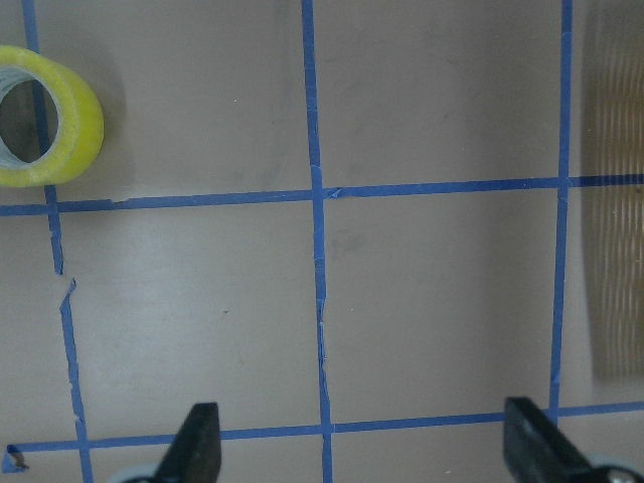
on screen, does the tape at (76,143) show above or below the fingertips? The tape at (76,143) appears above the fingertips in the image.
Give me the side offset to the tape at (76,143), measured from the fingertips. About 21 cm to the left, I think.
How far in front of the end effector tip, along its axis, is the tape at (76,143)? 23 cm along the approach axis.
